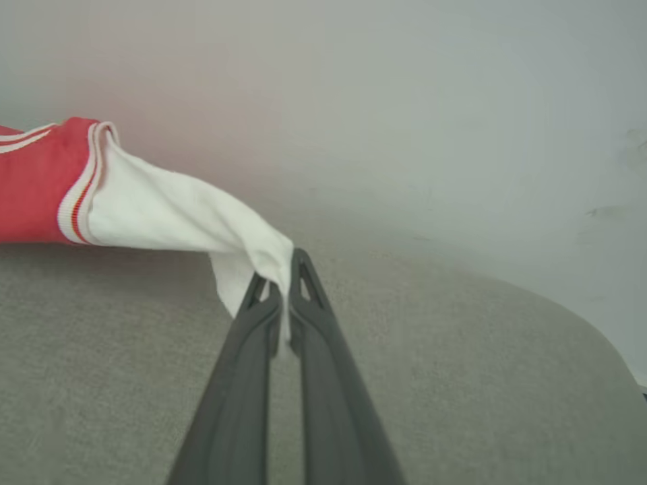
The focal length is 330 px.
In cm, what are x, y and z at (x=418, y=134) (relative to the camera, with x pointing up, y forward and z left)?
(12.0, 37.7, -10.4)

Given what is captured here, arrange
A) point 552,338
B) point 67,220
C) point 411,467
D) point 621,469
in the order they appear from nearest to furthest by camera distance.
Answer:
point 67,220, point 411,467, point 621,469, point 552,338

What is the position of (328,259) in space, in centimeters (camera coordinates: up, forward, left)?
(-1.4, 27.7, -0.4)

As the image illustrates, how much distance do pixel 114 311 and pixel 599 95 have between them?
0.477 m

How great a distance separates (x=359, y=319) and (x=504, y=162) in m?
0.278

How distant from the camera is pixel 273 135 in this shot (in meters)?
0.379

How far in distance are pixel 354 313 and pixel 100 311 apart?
0.555ft

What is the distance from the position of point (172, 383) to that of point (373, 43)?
0.337 m

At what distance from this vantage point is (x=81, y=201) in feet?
0.439

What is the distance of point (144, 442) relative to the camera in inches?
5.83

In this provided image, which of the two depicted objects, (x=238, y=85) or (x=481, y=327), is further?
(x=238, y=85)

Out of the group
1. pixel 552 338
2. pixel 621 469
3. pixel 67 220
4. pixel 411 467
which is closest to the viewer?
pixel 67 220

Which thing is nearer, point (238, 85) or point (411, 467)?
point (411, 467)

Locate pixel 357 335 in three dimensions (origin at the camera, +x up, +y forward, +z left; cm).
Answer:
(-6.4, 23.1, -2.3)

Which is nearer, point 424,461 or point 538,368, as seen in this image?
point 424,461

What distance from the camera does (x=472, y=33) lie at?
1.038 feet

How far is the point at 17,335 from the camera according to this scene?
0.516ft

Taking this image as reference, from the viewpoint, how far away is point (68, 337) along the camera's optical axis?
0.166 metres

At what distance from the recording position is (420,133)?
37.7 cm

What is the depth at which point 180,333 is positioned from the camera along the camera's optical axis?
0.620ft

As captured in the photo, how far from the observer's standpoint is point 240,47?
324 mm

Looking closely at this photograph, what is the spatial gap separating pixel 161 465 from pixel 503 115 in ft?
1.372

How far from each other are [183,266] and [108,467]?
0.121 m
